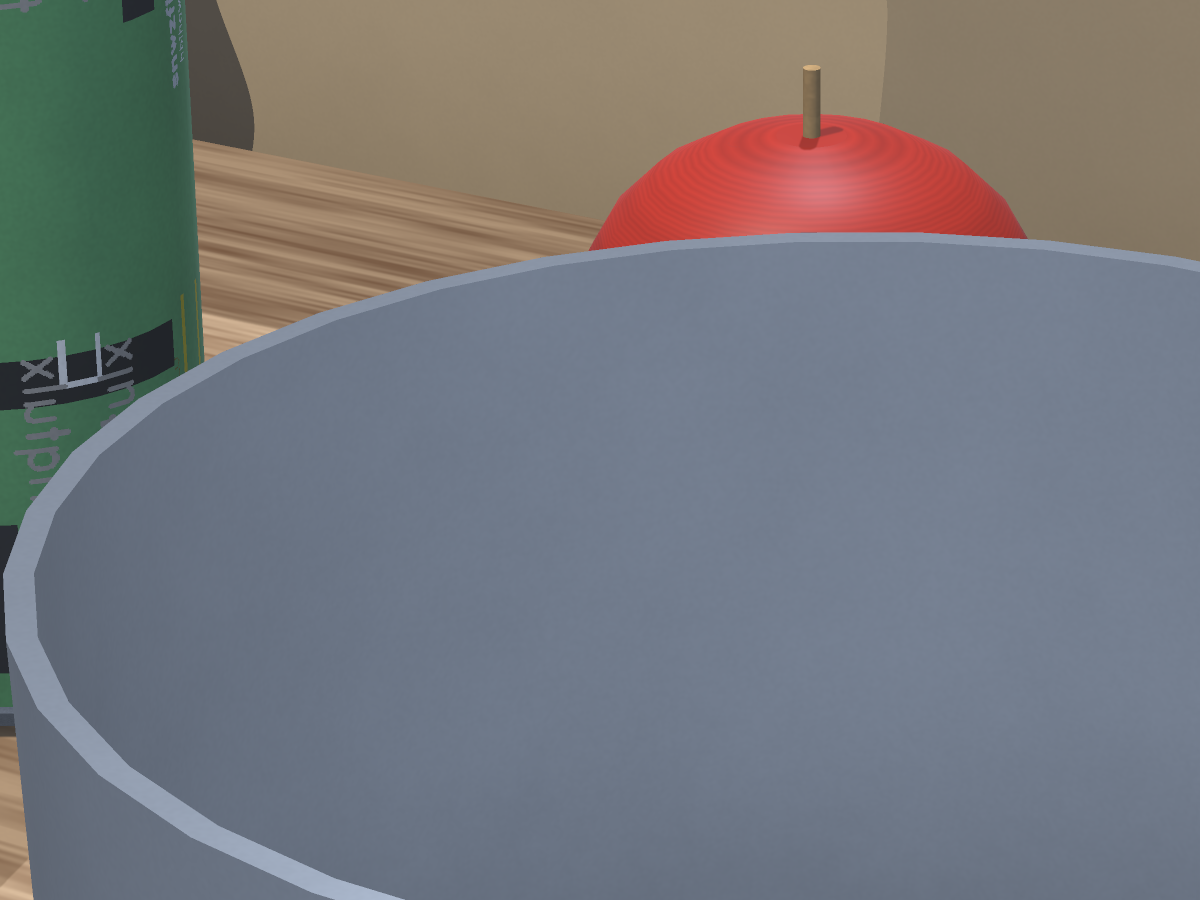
3D dist the surface at <866, 337> to the surface at <959, 800>: 0.060 m
camera range to the surface at <866, 337>: 0.516 m
nearer item, the surface at <339, 291> vs the surface at <959, 800>: the surface at <959, 800>
